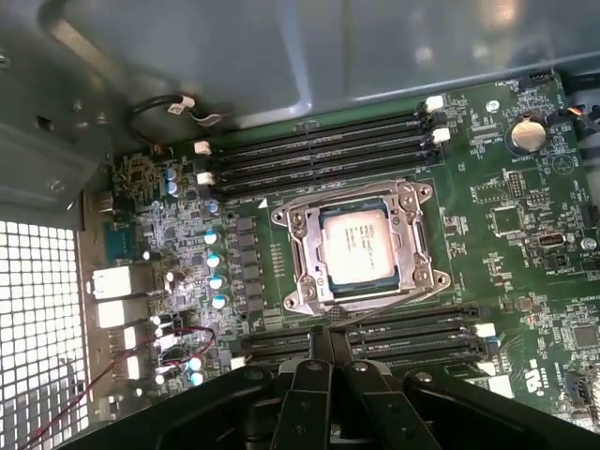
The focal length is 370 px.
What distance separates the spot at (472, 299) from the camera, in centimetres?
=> It's 22.2 cm away.
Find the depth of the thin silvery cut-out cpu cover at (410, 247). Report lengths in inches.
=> Its depth is about 8.8 in.
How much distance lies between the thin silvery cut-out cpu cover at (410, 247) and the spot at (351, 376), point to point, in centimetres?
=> About 12.8 cm.
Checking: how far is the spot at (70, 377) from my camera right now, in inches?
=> Close to 7.8 in.
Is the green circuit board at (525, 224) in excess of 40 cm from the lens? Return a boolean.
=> False
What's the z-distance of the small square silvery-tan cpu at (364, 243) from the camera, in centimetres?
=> The camera is 22.5 cm from the small square silvery-tan cpu at (364, 243).
